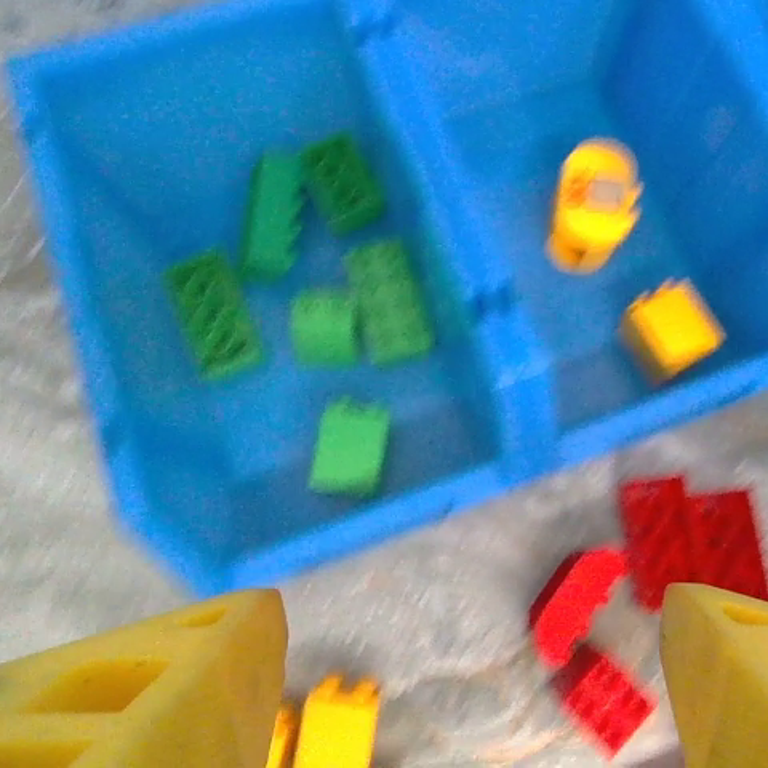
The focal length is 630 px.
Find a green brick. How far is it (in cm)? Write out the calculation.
Position in the image: (221, 335)
Endpoints: (193, 260), (235, 372)
Span in pixels = sqrt((235 - 193)**2 + (372 - 260)**2) = 120 px
True span ~ 6.4 cm
Distance = focal length * true span / span in pixels = 630 * 6.4 / 120 = 33.6 cm
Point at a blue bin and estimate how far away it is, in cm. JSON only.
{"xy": [466, 96], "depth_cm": 36.4}
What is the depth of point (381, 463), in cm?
30.4
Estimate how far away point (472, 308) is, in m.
0.238
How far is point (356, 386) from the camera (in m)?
0.340
